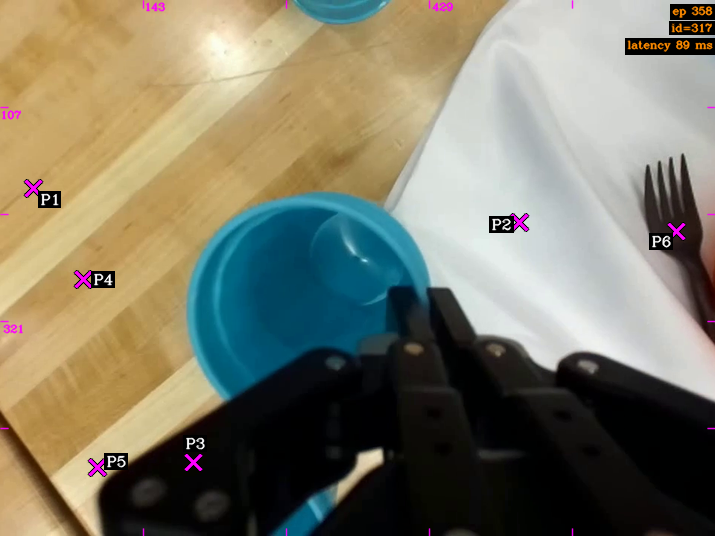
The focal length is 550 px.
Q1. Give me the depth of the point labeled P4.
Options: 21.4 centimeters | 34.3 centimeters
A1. 34.3 centimeters

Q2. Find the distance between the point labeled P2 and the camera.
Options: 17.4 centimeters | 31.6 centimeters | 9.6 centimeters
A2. 31.6 centimeters

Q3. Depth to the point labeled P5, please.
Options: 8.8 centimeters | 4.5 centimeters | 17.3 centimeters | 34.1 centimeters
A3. 34.1 centimeters

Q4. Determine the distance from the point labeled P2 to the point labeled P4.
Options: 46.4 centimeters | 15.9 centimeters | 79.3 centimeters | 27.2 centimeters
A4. 27.2 centimeters

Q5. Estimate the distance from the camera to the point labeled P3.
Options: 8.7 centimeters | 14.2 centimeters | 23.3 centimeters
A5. 8.7 centimeters

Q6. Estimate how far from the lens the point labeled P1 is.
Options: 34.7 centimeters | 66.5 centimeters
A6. 34.7 centimeters

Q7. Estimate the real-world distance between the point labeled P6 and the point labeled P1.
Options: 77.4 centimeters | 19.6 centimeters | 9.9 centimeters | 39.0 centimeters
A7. 39.0 centimeters

